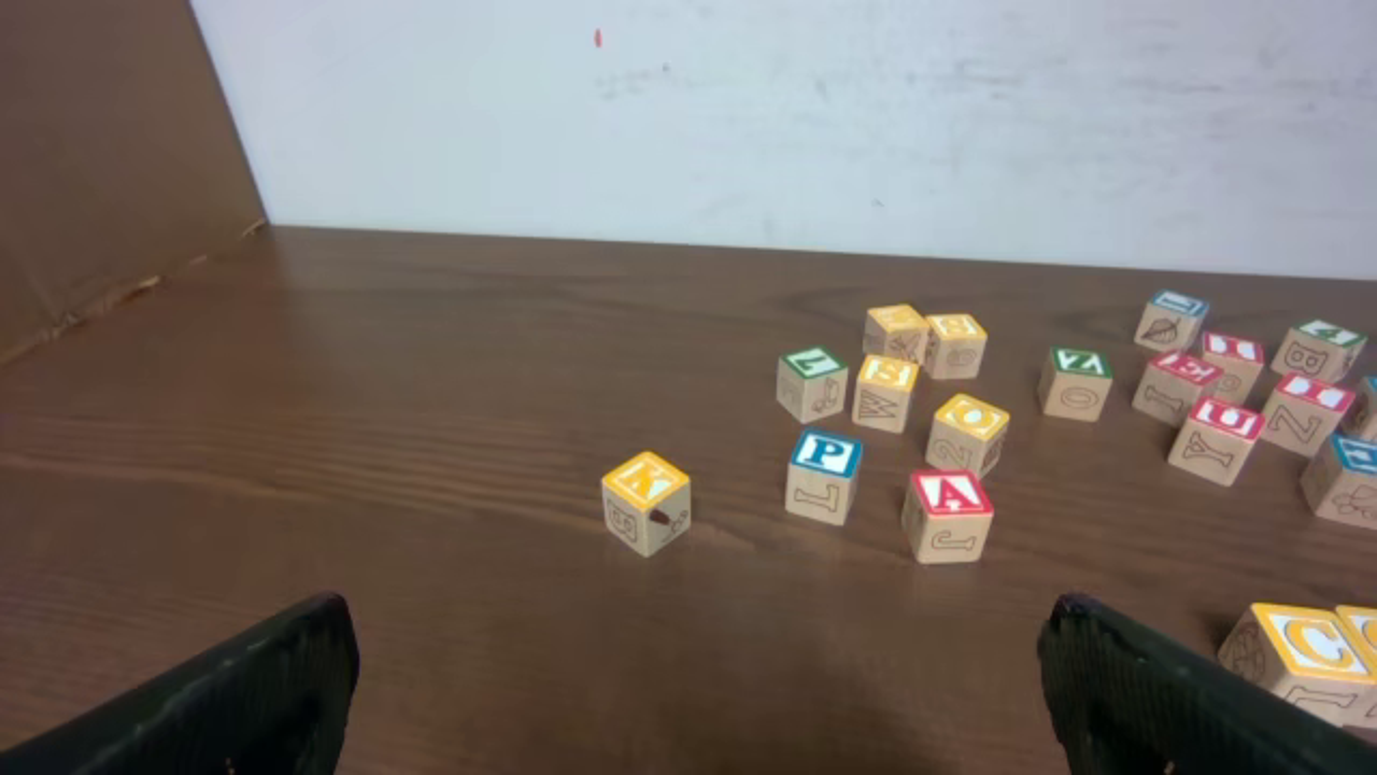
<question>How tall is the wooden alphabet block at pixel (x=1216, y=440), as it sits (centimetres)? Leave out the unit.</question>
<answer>3.0</answer>
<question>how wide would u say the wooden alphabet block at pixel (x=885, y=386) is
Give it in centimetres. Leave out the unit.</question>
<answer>2.9</answer>
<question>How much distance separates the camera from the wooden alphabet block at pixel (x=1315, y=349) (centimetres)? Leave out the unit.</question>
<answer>41.9</answer>
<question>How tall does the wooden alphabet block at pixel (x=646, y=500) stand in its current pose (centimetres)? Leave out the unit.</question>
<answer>3.1</answer>
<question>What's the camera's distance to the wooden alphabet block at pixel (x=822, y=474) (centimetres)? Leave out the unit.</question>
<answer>32.2</answer>
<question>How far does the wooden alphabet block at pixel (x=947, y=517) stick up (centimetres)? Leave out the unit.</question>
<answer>3.1</answer>
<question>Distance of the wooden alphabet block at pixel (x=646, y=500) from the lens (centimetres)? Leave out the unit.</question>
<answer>30.8</answer>
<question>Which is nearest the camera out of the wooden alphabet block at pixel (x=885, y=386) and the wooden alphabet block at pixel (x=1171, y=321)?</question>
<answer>wooden alphabet block at pixel (x=885, y=386)</answer>
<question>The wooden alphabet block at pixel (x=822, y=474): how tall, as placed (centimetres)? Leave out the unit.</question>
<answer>3.1</answer>
